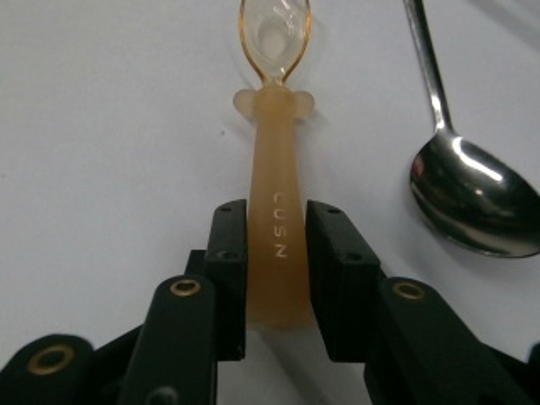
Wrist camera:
excess range of point (437,122) relative to point (134,262) (centimeters) ... 3
relative depth point (437,56) wrt point (44,211) (centimeters) ... 4
point (201,334) camera distance (centimeters) ... 6
depth at point (54,103) (centimeters) ... 13
point (304,102) to point (437,56) straight line (centimeters) ... 7
depth to point (304,102) (centimeters) ... 12
